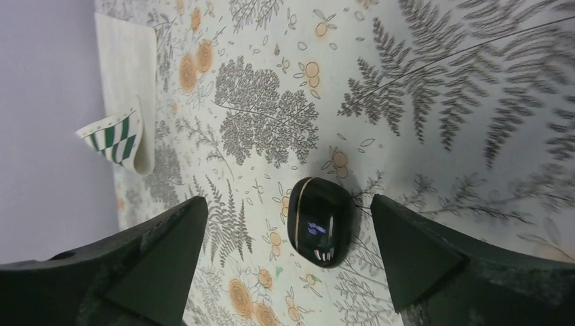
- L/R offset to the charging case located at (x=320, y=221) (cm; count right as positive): 1.8
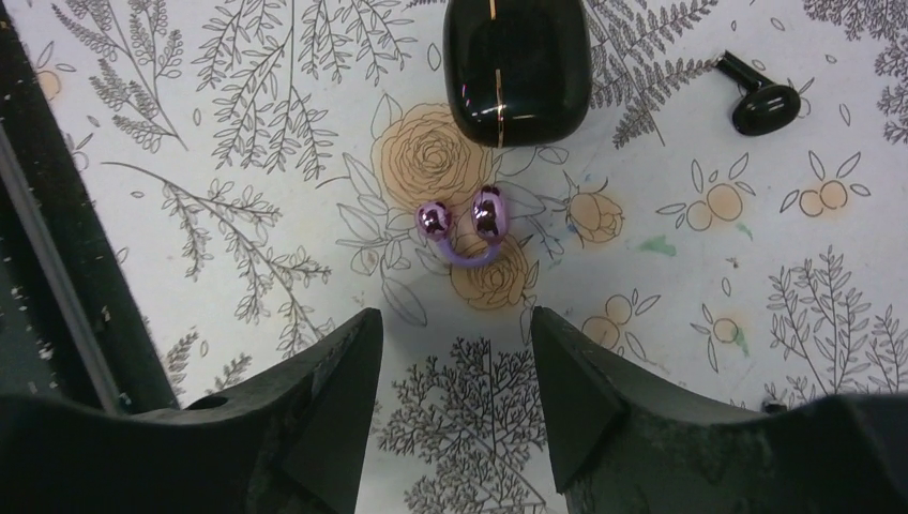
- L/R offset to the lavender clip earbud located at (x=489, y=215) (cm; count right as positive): 1.1
